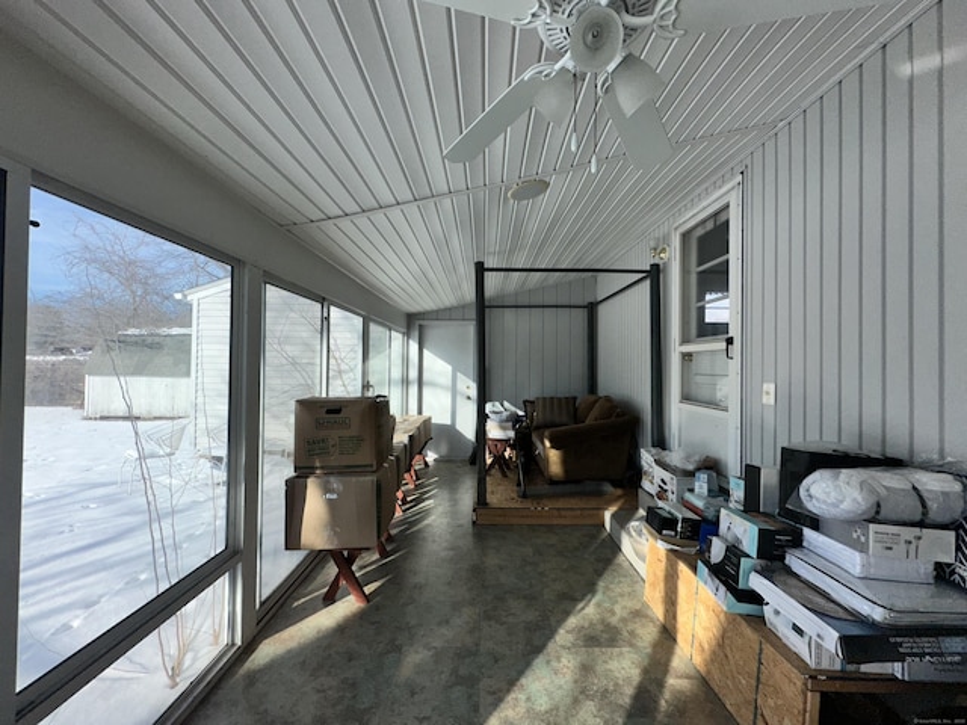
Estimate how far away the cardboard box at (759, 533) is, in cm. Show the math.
Edge pixels: (717, 523), (800, 544)
True span ≈ 34.8 cm
Span in the image = √((800 − 717)² + (544 − 523)²) = 86 px
Focal length ≈ 380 px
Depth = focal length × true span ÷ span in the image = 380 × 34.8 ÷ 86 = 153.8 cm
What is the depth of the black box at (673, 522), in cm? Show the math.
Edge pixels: (645, 517), (700, 527)
True span ≈ 35.4 cm
Span in the image = √((700 − 645)² + (527 − 517)²) = 56 px
Depth = focal length × true span ÷ span in the image = 380 × 35.4 ÷ 56 = 240.2 cm
